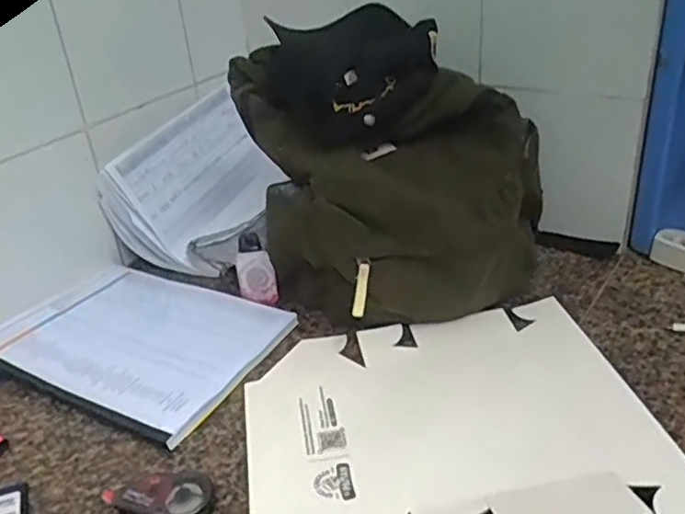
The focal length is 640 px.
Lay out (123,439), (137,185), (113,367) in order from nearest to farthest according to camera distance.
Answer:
(123,439) < (113,367) < (137,185)

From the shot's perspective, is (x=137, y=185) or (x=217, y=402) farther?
(x=137, y=185)

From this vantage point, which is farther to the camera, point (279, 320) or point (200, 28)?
point (200, 28)

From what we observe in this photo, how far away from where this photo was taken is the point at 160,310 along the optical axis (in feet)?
2.431

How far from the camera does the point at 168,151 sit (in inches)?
34.27

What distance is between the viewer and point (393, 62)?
675 millimetres

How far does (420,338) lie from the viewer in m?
0.685

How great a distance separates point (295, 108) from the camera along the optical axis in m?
0.648

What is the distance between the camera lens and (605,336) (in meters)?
0.673

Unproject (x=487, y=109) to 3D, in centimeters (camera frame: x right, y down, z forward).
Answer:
(14.6, -14.8, 64.2)

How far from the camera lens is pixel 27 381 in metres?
0.669

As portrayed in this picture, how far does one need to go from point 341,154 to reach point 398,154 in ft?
0.299

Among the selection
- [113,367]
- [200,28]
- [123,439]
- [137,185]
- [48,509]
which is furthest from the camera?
[200,28]

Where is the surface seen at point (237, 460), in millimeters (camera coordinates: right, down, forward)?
(-91, 177, 562)

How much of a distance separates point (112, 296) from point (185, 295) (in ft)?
0.313

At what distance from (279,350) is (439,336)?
0.173 meters

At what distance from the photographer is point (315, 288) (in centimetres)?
73.2

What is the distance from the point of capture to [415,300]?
2.289 ft

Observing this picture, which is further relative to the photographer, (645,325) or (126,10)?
(126,10)

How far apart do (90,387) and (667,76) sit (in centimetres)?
65.8

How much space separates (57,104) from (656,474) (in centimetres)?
72.7

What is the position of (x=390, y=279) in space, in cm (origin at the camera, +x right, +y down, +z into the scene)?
(5.0, 2.4, 67.4)

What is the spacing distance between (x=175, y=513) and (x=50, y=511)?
0.366 feet
